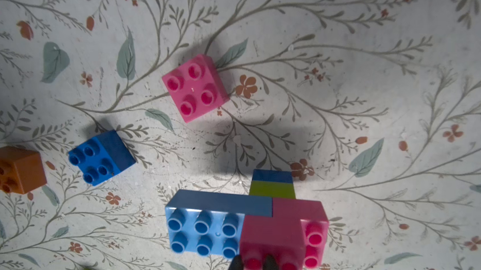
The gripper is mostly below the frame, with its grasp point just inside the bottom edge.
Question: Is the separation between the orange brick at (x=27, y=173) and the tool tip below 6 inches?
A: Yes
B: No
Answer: B

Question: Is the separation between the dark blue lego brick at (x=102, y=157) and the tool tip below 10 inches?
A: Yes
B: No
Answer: A

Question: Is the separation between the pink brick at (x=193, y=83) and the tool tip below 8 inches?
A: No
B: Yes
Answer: B

